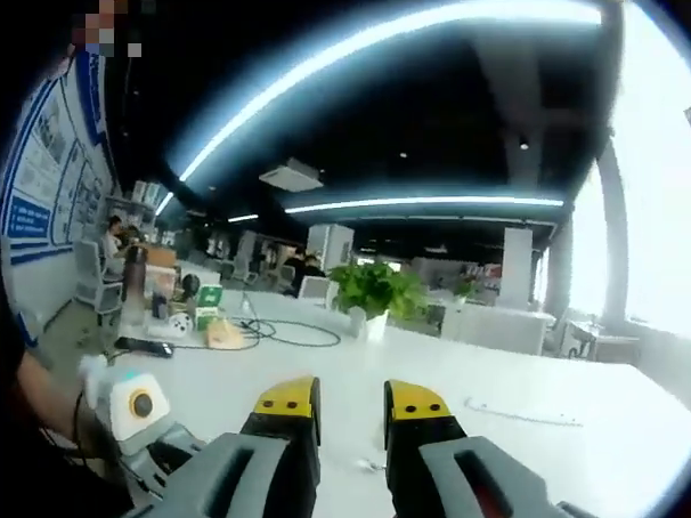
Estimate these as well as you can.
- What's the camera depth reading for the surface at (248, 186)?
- ~4.36 metres
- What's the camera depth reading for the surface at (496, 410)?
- ~0.37 metres
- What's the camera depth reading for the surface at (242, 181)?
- ~4.21 metres
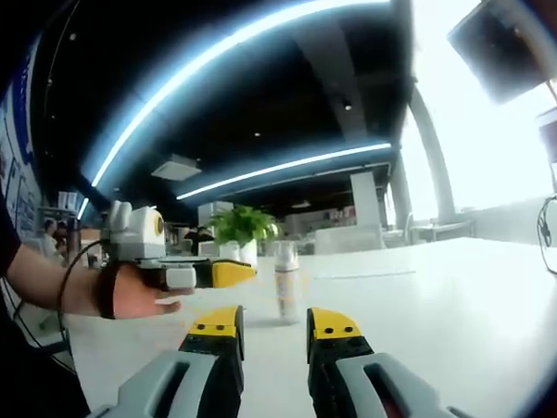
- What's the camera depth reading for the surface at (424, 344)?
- ~0.12 metres
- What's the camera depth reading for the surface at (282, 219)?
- ~5.52 metres
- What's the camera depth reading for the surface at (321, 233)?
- ~1.31 metres
